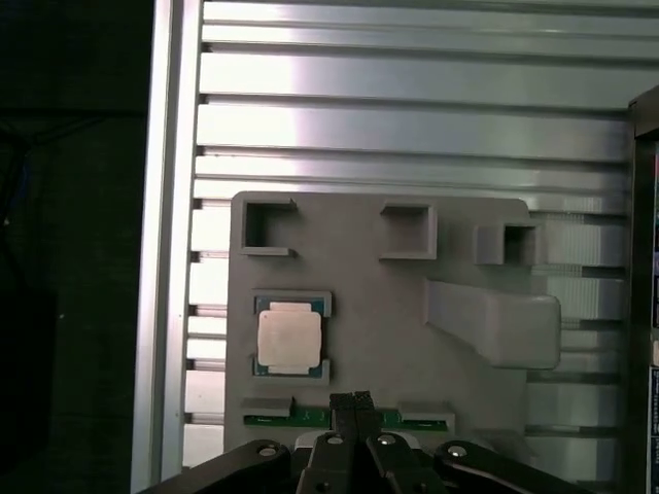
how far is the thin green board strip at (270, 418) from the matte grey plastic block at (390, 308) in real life approx. 4.4 inches
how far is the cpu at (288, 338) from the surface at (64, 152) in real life approx. 47.1 inches
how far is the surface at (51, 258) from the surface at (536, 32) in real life approx. 50.5 inches
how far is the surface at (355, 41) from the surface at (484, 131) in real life approx. 4.7 inches
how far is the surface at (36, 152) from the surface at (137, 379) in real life approx. 46.0 inches
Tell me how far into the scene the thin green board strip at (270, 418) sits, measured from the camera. approx. 10.7 inches
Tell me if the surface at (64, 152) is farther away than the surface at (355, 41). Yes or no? yes
